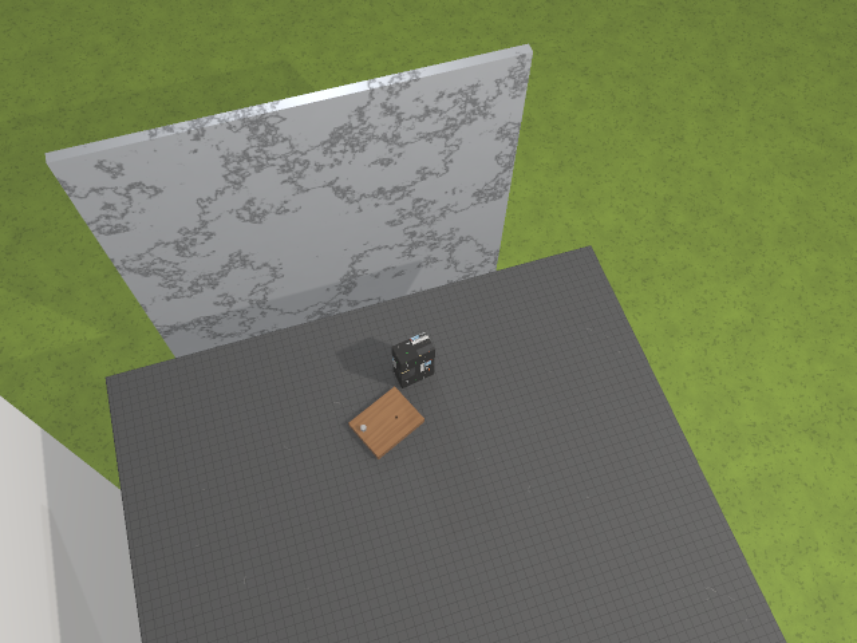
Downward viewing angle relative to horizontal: 62 deg
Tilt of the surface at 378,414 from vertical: 90 deg
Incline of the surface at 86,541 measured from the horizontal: 90 deg
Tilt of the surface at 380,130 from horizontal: 90 deg
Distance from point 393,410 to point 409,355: 4 in
